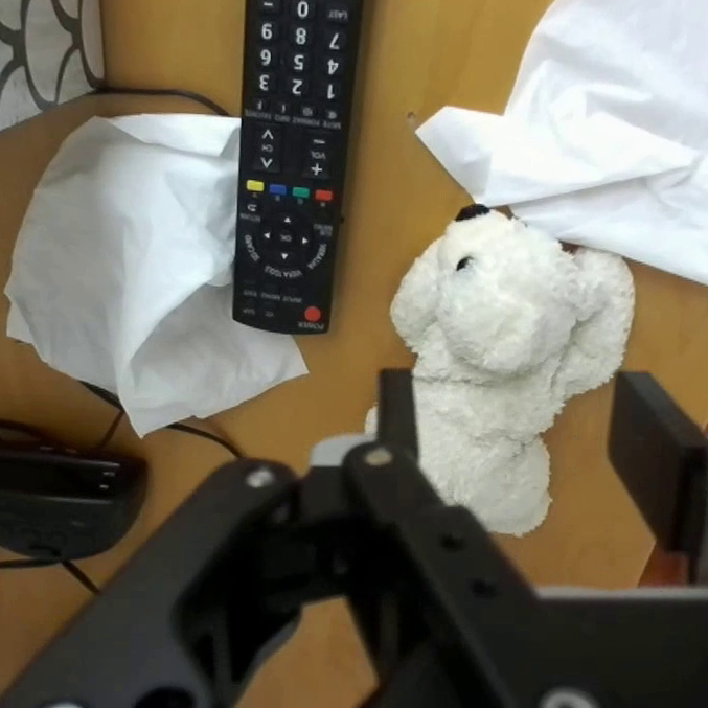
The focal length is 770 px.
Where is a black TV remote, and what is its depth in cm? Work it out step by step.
Location: (292, 144)
Opposite edges: (240, 141), (349, 146)
Size in pixels = sqrt((349 - 240)**2 + (146 - 141)**2) = 109 px
True size ~ 5.0 cm
Depth = focal length * true size / size in pixels = 770 * 5.0 / 109 = 35.3 cm
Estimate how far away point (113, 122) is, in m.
0.36
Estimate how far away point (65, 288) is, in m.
0.39
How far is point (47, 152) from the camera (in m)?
0.38
